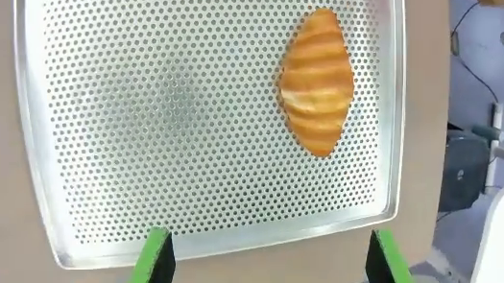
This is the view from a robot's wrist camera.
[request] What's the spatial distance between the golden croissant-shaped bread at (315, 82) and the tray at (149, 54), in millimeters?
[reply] 156
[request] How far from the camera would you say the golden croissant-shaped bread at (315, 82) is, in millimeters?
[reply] 309
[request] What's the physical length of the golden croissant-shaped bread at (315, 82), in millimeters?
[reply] 143
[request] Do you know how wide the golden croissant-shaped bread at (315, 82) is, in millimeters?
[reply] 70
